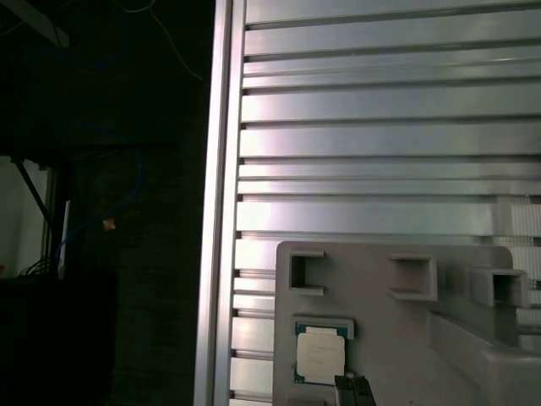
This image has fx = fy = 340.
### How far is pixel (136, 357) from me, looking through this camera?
~1.25 m

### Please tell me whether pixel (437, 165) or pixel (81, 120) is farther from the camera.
pixel (81, 120)

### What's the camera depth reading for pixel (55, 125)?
~1.33 m

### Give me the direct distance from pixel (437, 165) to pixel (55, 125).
~1.46 m

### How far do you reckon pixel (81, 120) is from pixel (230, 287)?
~1.30 m

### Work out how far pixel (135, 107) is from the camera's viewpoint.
~1.31 m

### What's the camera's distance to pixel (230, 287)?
~0.33 m

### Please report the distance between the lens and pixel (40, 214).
~1.23 m

